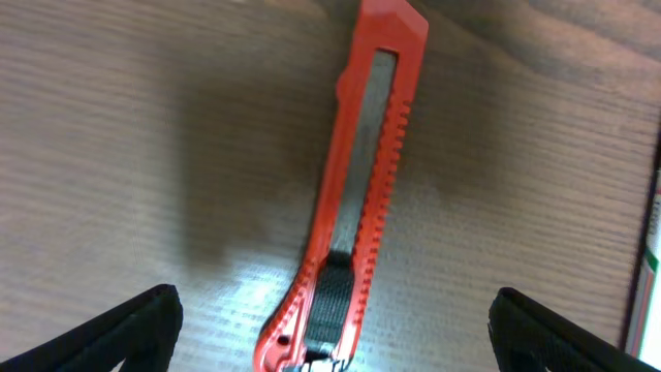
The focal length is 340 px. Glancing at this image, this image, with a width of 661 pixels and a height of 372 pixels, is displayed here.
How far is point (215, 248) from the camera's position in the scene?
129 millimetres

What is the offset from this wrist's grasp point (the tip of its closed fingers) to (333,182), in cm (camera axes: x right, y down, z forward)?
(0.1, -3.5, 2.7)

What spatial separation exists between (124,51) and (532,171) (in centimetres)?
15.9

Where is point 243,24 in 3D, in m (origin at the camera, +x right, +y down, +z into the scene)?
(-0.032, -0.057, 0.118)

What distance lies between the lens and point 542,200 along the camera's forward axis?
0.440 feet

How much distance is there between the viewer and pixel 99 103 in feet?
0.392

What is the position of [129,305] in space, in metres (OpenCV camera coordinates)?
(-0.049, 0.029, 0.080)

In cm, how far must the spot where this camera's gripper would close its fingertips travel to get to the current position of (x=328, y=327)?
3.2

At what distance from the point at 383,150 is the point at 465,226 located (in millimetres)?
48

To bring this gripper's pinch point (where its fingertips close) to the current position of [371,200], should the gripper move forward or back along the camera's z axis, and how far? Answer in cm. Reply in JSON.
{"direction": "forward", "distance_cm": 2.6}

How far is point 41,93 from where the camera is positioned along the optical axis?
11.8 centimetres

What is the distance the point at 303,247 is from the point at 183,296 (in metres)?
0.051

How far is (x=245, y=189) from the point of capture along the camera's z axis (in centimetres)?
12.7

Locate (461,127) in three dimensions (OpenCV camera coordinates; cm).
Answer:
(4.9, -2.2, 12.8)

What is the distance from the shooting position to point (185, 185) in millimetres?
125

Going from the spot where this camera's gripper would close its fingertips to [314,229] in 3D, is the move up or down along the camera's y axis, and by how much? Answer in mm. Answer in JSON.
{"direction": "up", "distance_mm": 18}

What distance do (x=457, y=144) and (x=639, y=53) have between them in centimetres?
7.9

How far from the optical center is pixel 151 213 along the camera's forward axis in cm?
12.6

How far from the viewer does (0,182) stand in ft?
0.399

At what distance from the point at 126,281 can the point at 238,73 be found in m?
0.090

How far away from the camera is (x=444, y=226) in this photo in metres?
0.133

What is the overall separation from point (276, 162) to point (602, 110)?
0.129 meters
